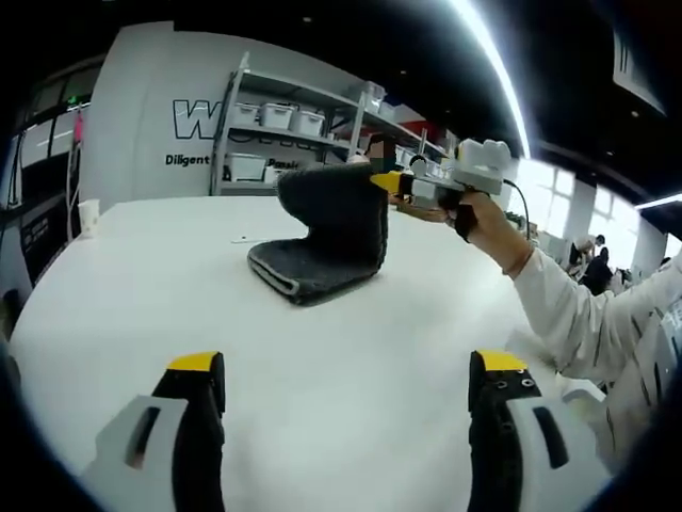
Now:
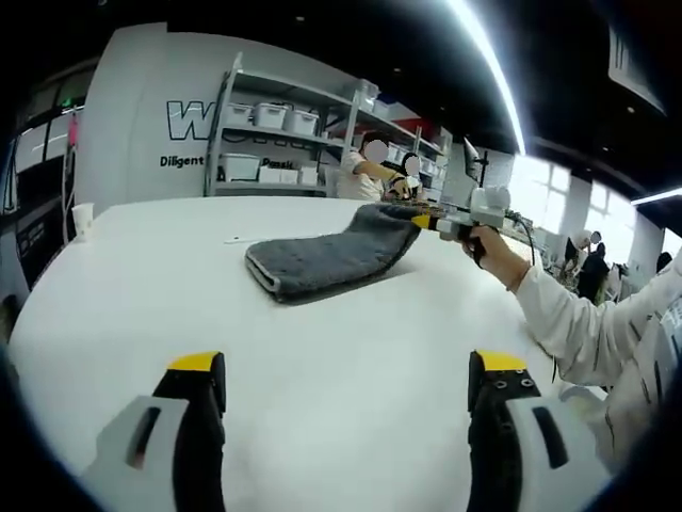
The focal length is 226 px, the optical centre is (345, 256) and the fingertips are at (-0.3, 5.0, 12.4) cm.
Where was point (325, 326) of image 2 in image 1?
[331, 327]
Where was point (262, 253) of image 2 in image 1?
[268, 253]
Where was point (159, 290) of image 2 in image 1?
[165, 289]
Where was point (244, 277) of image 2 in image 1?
[249, 278]
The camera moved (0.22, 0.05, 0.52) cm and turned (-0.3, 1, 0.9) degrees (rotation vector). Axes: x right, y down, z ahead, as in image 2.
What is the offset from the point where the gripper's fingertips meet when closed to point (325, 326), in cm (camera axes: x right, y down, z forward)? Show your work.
In image 1: (331, 327)
Lens distortion: small
Corrected for the turn = (331, 327) rotated by (0.3, -1, -0.9) degrees = (328, 326)
Parallax in x = 328 − 325 = 3 px, too small to triangulate
Estimated depth ≈ 24.6 cm
Right of the camera ≈ -2.3 cm
Down from the camera ≈ 8.0 cm
Offset = (right, down, depth) − fingertips = (-2.3, 8.0, 24.6) − (-0.3, 5.0, 12.4) = (-2.0, 3.0, 12.2) cm
Between the fingers? no
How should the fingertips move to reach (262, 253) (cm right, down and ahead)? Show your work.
In image 1: (268, 253)
Lens distortion: small
Corrected for the turn = (268, 253) rotated by (0.3, -1, -0.9) degrees = (264, 253)
Parallax in x = 264 − 262 = 2 px, too small to triangulate
Estimated depth ≈ 34.7 cm
Right of the camera ≈ -13.4 cm
Down from the camera ≈ -0.5 cm
Offset = (right, down, depth) − fingertips = (-13.4, -0.5, 34.7) − (-0.3, 5.0, 12.4) = (-13.1, -5.5, 22.3) cm
Between the fingers? no
